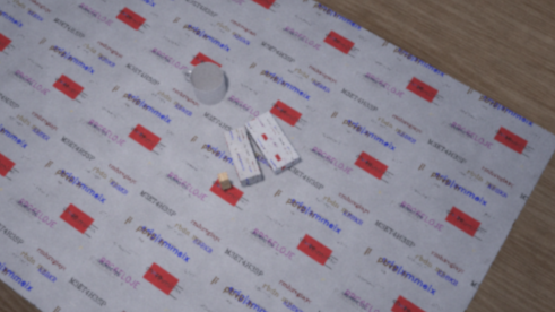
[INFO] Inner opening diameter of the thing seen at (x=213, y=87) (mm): 69
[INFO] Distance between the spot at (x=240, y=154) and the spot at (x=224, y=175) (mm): 62
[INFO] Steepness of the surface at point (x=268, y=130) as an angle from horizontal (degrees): 0
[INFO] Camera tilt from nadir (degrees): 23
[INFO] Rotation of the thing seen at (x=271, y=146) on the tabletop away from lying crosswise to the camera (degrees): 59
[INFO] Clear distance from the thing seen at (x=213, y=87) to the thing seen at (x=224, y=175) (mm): 180
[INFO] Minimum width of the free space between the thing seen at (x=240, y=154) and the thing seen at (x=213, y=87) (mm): 87
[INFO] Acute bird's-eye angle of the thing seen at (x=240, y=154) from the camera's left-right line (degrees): 71
